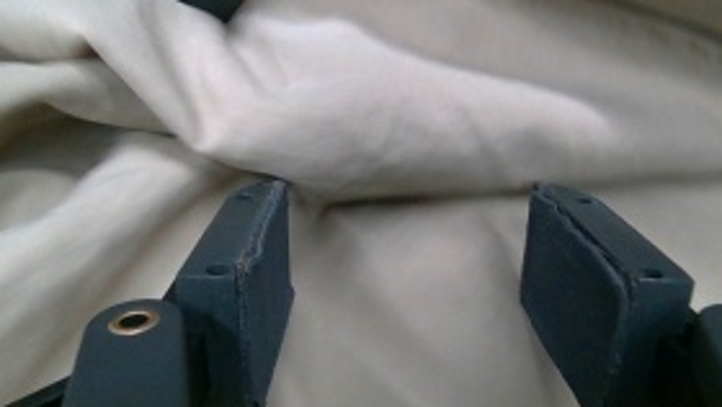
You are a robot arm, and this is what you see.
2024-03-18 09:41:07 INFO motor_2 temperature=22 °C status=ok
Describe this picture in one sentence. Two dark gripper jaws are held open in front of a rumpled, pale cream cloth with soft folds.
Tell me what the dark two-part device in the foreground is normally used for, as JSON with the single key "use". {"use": "gripping and holding objects"}
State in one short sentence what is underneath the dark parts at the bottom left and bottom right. A pale, wrinkled cloth is under them.
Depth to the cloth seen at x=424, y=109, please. 13.0 centimetres
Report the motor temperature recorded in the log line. 22 °C
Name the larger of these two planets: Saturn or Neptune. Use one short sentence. Saturn is larger than Neptune.
